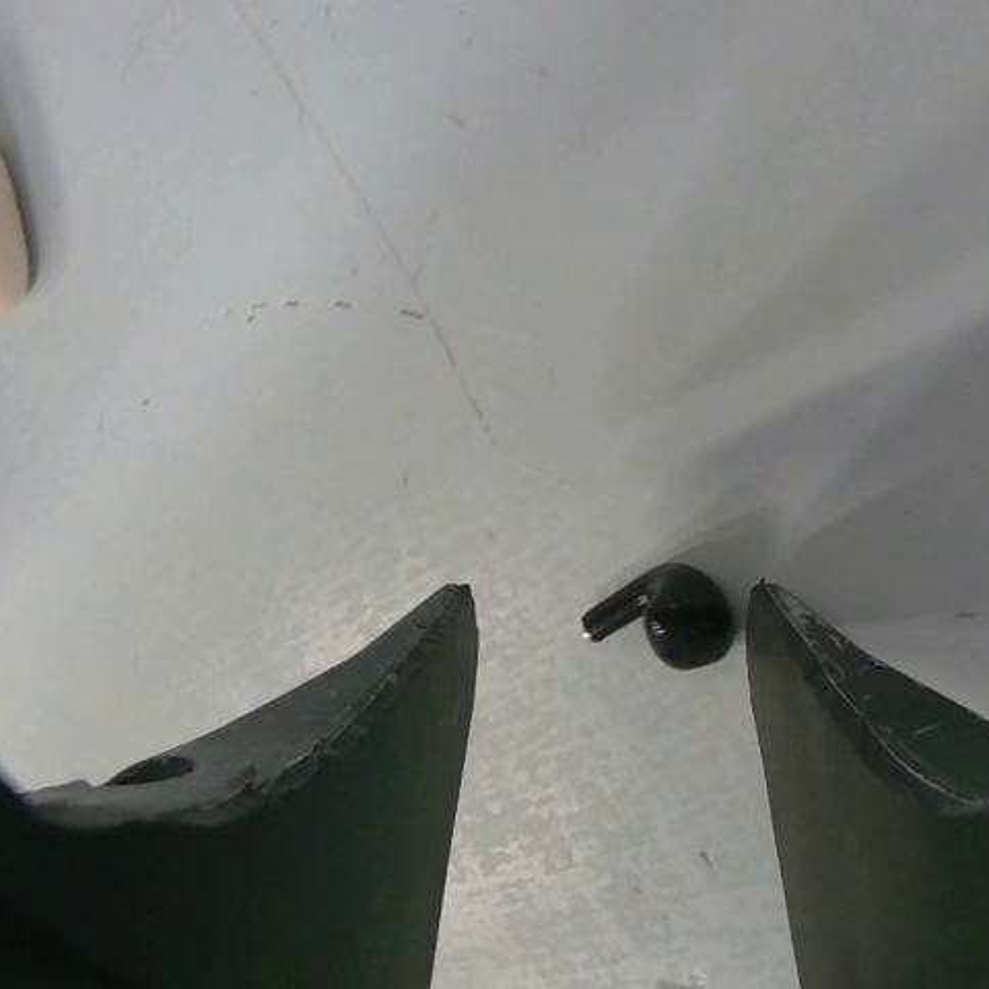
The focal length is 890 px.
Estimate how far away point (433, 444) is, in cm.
18.2
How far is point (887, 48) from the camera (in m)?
0.12
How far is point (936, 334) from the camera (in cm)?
12.8
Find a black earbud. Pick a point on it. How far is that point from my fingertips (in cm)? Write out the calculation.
Where the fingertips would meet: at (612, 600), depth ≈ 14.9 cm
Black earbud: at (676, 598), depth ≈ 15.4 cm
Forward = object depth − fingertip depth = 15.4 − 14.9 = 0.5 cm
Right of the fingertips ≈ 1.1 cm
Down from the fingertips ≈ 0.0 cm
Straight-line distance = √(forward² + right² + down²) = √(0.5² + 1.1² + 0.0²) = 1.2 cm
